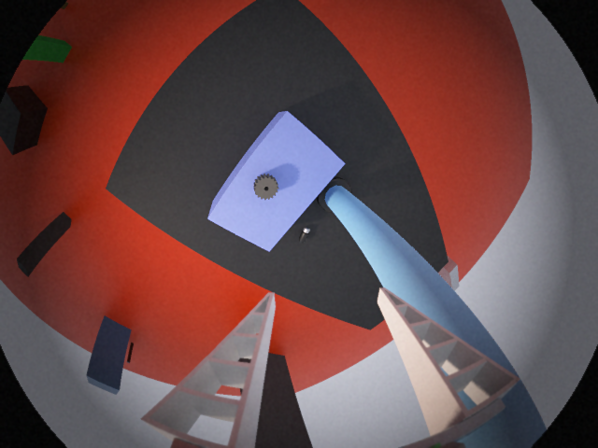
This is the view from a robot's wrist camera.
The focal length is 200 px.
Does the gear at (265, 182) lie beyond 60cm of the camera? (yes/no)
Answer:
no
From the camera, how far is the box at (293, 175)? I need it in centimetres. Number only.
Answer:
35.0
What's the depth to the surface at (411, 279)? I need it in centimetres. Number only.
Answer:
15.9
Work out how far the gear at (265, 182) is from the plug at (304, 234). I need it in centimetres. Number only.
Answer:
22.2
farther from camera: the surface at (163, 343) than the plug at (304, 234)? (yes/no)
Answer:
yes
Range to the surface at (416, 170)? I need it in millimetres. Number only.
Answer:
524
